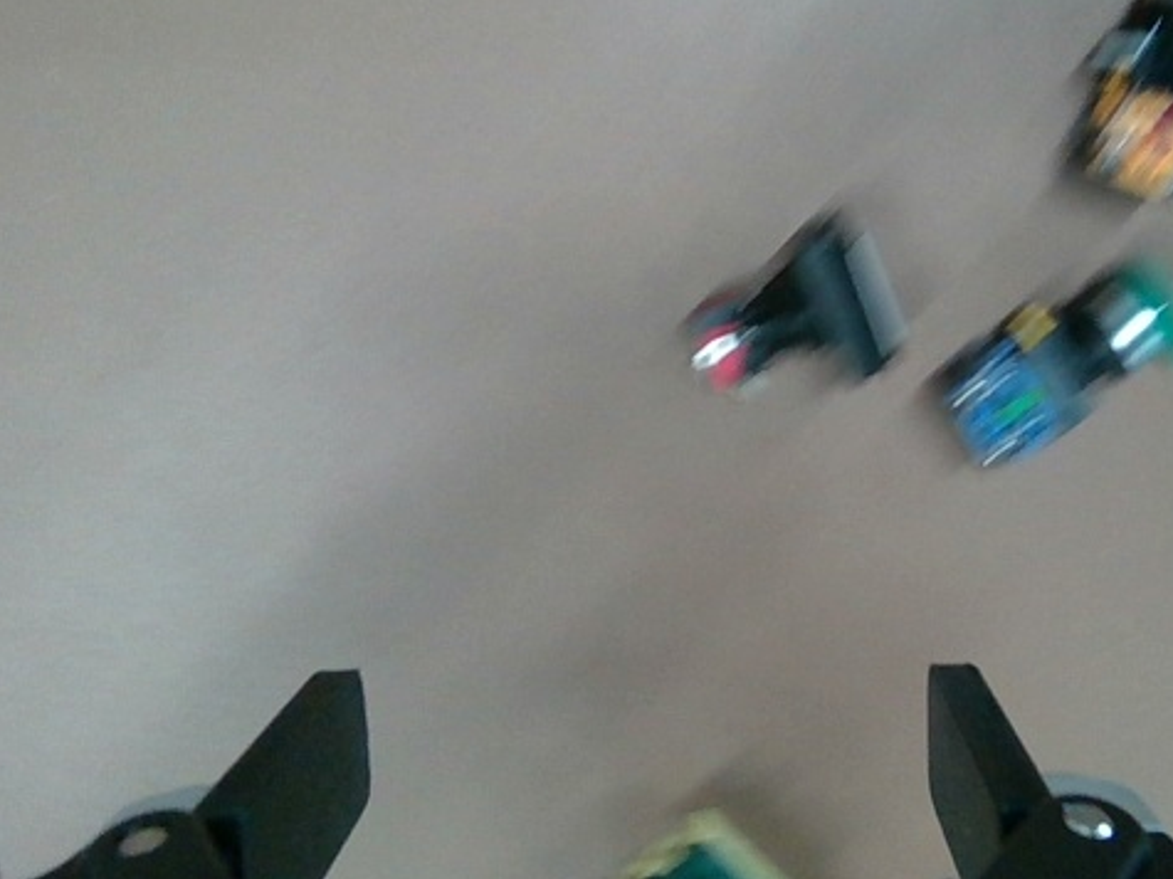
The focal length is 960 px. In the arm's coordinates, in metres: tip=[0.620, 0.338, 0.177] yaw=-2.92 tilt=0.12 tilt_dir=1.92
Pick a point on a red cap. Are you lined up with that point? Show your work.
Red cap: at (724, 356)
Where the gripper would land: (668, 386)
Error right in the picture ≈ 0.020 m
Error up in the picture ≈ 0.014 m
Picture right, in the arm's axes = (cos(yaw), sin(yaw)) = (cos(-2.92), sin(-2.92)) = (-0.976, -0.220)
Picture up, in the arm's axes = (-sin(yaw), cos(yaw)) = (0.220, -0.976)
Move = error right · picture right + error up · picture up = 0.020 · (-0.976, -0.220) + 0.014 · (0.220, -0.976) = (-0.016, -0.018) m
Goal = tip + move = (0.620, 0.338) + (-0.016, -0.018) = (0.604, 0.320) m
Distance to move = √((-0.016)² + (-0.018)²) = 0.024 m
Lined up (within 0.02 m)? 0.024 ≥ 0.02, so no
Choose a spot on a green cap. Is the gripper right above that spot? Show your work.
Green cap: at (1166, 314)
Where the gripper would land: (668, 386)
Error right in the picture ≈ 0.163 m
Error up in the picture ≈ 0.028 m
Picture right, in the arm's axes = (cos(yaw), sin(yaw)) = (cos(-2.92), sin(-2.92)) = (-0.976, -0.220)
Picture up, in the arm's axes = (-sin(yaw), cos(yaw)) = (0.220, -0.976)
Move = error right · picture right + error up · picture up = 0.163 · (-0.976, -0.220) + 0.028 · (0.220, -0.976) = (-0.153, -0.063) m
Goal = tip + move = (0.620, 0.338) + (-0.153, -0.063) = (0.467, 0.275) m
Distance to move = √((-0.153)² + (-0.063)²) = 0.165 m
Lined up (within 0.02 m)? 0.165 ≥ 0.02, so no
